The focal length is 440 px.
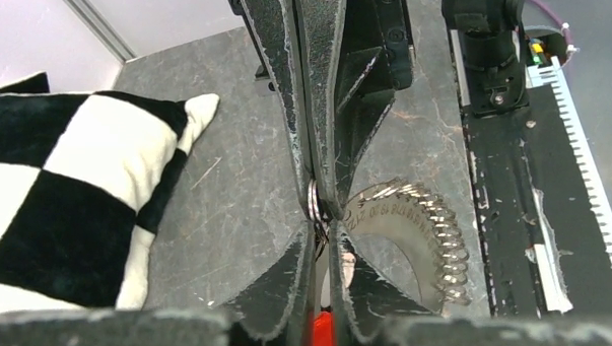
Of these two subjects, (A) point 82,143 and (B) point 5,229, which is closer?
(B) point 5,229

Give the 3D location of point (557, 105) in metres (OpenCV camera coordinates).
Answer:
(0.310, -0.084, 0.523)

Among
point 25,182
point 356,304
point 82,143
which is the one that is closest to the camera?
point 356,304

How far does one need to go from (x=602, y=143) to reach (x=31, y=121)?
2.361ft

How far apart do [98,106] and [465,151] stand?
50.8 cm

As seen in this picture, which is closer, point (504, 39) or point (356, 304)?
point (356, 304)

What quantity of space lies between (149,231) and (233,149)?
176 millimetres

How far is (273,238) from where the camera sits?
57.8 cm

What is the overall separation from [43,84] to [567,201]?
837 mm

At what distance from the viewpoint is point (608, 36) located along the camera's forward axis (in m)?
0.550

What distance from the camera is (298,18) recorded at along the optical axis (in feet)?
0.510

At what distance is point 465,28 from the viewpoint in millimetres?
522

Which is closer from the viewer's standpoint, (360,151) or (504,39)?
(360,151)

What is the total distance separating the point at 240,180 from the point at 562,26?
1.650 feet

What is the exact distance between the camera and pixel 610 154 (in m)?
0.462

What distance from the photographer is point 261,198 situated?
0.624 metres

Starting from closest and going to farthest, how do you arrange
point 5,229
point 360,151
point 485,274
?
1. point 360,151
2. point 485,274
3. point 5,229

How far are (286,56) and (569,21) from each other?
23.50 inches

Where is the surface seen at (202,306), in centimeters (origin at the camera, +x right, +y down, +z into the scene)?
(-13.0, 16.9, 55.8)

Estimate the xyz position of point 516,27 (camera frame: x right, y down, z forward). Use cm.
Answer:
(26.0, -18.0, 52.9)

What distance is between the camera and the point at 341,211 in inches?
6.00

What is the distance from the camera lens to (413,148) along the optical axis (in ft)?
1.878

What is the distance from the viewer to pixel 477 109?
56.1cm
